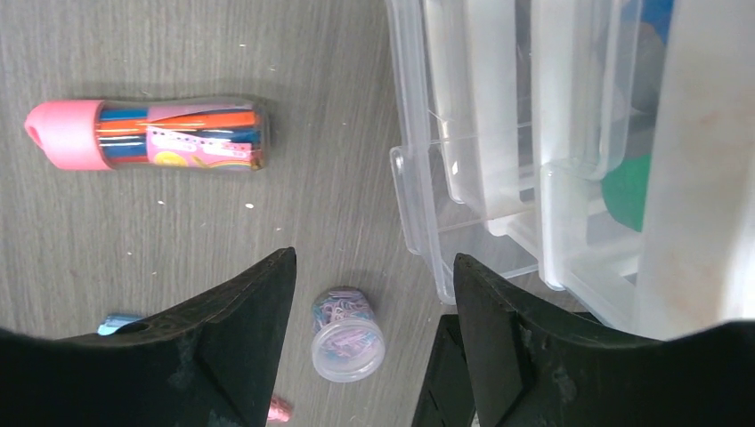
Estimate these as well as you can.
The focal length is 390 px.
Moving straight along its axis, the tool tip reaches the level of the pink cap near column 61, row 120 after 9.4 cm.
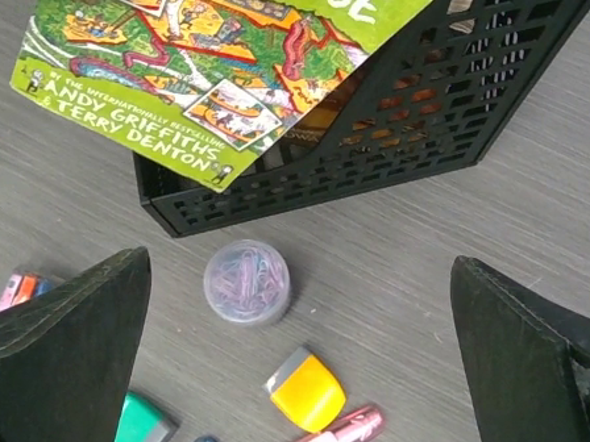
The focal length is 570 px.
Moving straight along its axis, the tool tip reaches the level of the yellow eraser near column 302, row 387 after 7.2 cm.
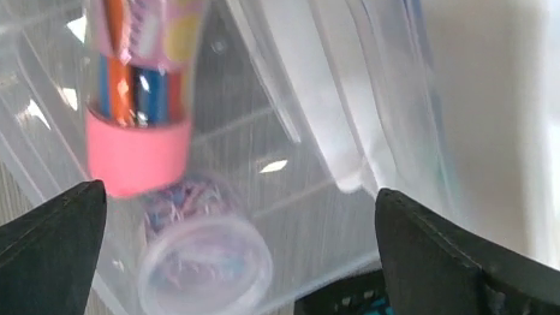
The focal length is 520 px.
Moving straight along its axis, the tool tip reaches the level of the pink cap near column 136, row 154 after 4.0 cm.
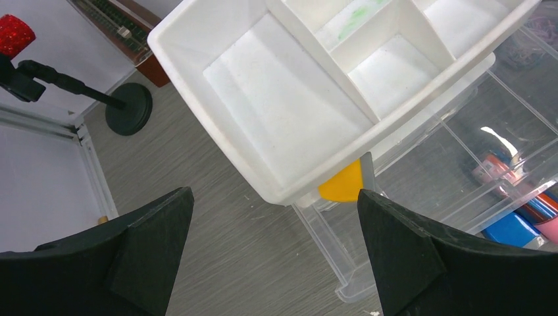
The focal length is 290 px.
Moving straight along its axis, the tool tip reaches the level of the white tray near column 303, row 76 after 13.3 cm.
